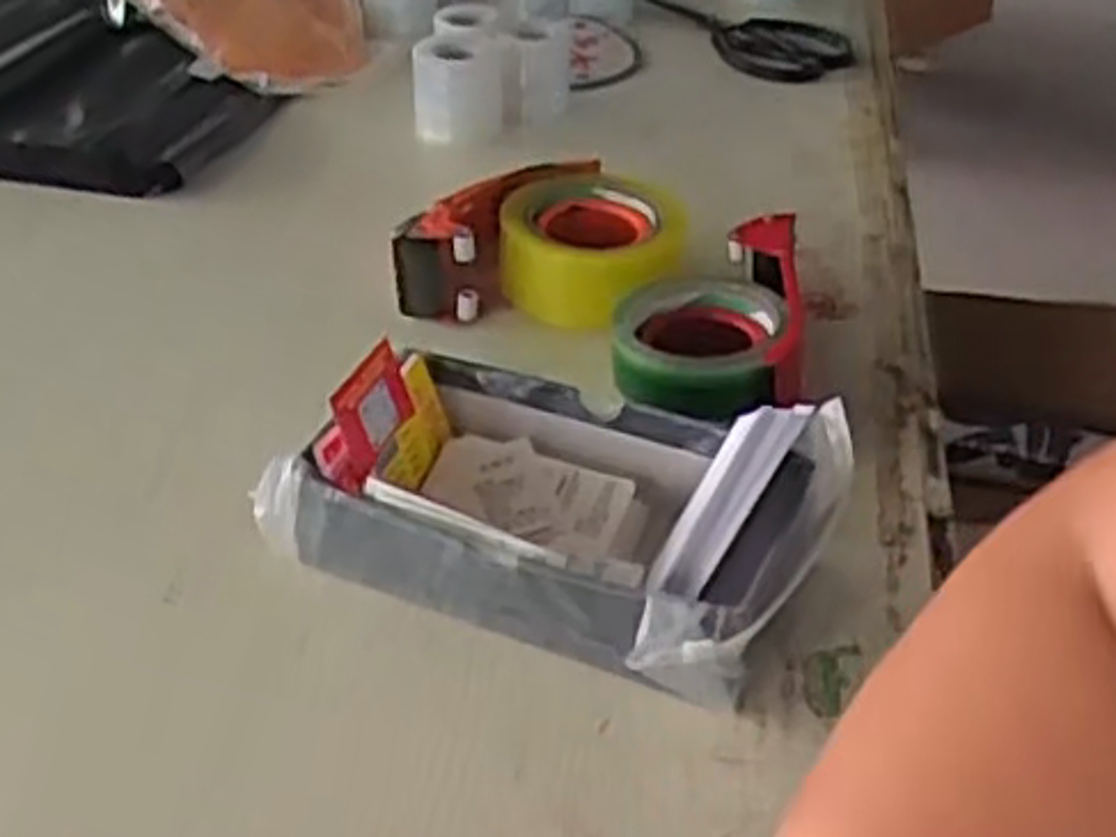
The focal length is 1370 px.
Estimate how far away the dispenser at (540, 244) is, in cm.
84.6
